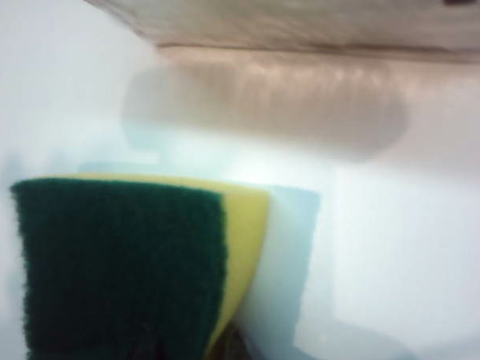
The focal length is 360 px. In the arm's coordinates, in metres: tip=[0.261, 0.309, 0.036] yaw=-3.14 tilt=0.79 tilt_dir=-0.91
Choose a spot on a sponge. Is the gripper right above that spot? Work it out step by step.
Sponge: pixel (123, 269)
Going straight down, the gripper lands at: (196, 330)
Gap right in the image ≈ -0.019 m
Gap up in the image ≈ 0.015 m
Image right, in the arm's axes = (cos(yaw), sin(yaw)) = (cos(-3.14), sin(-3.14)) = (-1.000, -0.002)
Image up, in the arm's axes = (-sin(yaw), cos(yaw)) = (0.002, -1.000)
Move = gap right · image right + gap up · image up = -0.019 · (-1.000, -0.002) + 0.015 · (0.002, -1.000) = (0.019, -0.015) m
New position = tip + move = (0.261, 0.309) + (0.019, -0.015) = (0.280, 0.294) m
Length of the move = √(0.019² + (-0.015)²) = 0.024 m
Lined up (within 0.02 m)? 0.024 ≥ 0.02, so no
